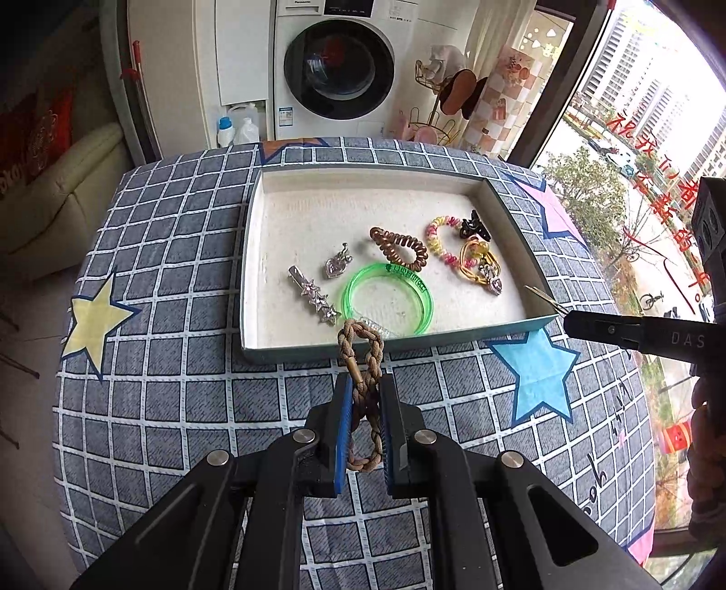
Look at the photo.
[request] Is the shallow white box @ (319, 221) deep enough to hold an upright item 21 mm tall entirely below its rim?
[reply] Yes
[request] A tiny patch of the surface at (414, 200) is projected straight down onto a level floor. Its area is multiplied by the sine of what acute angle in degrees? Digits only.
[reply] 89
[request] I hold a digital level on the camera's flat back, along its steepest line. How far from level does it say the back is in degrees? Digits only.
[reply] 31
